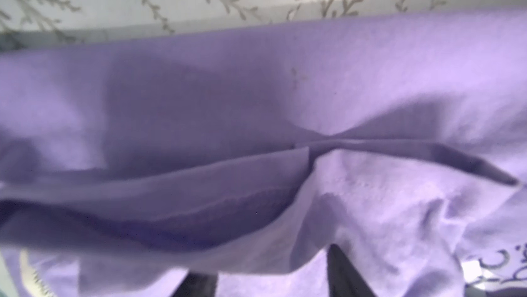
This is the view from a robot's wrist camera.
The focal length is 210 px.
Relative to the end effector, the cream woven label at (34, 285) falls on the left.
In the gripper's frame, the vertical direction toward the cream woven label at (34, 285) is down.
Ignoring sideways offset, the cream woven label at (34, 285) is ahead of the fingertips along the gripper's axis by 5mm.
